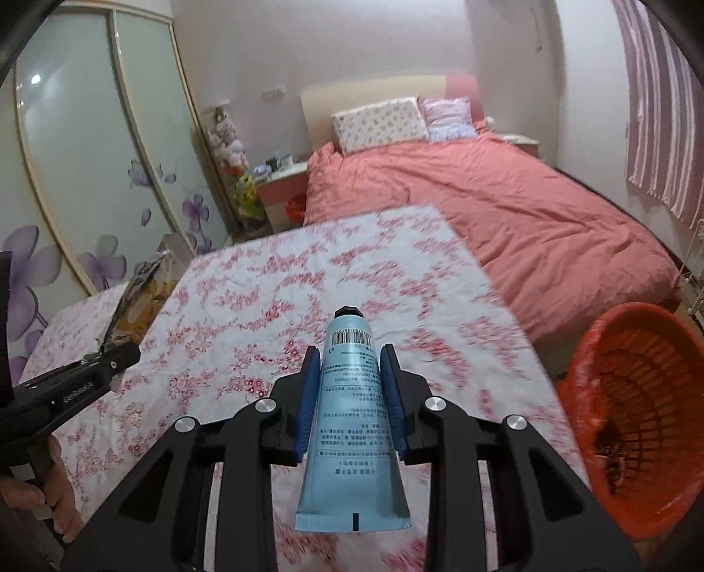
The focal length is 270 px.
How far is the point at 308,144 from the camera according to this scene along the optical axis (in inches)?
75.99

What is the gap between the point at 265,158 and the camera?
6.420 ft

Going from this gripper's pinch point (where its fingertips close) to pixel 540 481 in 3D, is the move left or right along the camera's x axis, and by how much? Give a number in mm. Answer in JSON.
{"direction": "right", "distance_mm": 48}

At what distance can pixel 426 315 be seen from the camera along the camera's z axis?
24.5cm

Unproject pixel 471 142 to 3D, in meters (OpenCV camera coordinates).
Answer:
(0.835, -1.019, 1.581)

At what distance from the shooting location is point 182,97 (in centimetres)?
138.3

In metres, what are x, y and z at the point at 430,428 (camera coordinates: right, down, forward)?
(0.023, 0.042, 0.070)

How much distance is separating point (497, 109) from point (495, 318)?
2529mm

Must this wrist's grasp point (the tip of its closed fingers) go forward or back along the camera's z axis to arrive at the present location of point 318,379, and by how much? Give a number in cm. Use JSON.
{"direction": "back", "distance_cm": 2.3}

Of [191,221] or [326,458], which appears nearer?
[326,458]

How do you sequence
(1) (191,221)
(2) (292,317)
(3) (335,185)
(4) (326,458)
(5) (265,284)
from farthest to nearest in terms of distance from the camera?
(1) (191,221) > (3) (335,185) > (5) (265,284) > (2) (292,317) > (4) (326,458)

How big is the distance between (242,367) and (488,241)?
0.74m

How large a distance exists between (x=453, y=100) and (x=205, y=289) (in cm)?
221.1

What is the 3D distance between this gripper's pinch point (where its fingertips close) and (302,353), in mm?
120

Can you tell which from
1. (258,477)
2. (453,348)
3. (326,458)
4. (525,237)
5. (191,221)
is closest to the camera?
(258,477)

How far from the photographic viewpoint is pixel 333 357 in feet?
0.36

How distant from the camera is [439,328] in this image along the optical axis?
0.23 metres

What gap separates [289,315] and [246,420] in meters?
0.22

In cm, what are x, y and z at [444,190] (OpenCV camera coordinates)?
(39.1, -41.2, 106.4)

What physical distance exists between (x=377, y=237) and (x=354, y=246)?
1.36 inches

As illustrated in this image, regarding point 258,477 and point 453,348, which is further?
point 453,348

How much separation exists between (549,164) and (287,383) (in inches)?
126.79

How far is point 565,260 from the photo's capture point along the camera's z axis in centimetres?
58.1

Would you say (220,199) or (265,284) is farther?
(220,199)

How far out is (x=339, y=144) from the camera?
180.4cm

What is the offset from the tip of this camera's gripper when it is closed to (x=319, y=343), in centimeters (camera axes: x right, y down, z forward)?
(-3.2, 1.6, 11.4)

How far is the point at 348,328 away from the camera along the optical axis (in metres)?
0.12
